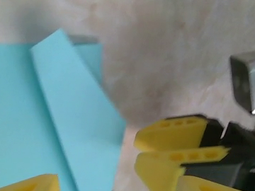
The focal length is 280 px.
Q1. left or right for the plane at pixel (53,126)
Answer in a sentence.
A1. Relative to the end effector, the plane at pixel (53,126) falls on the left.

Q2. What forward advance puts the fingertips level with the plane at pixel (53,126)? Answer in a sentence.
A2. The forward offset of the plane at pixel (53,126) from the gripper's fingertips along the approach axis is 0.102 metres.

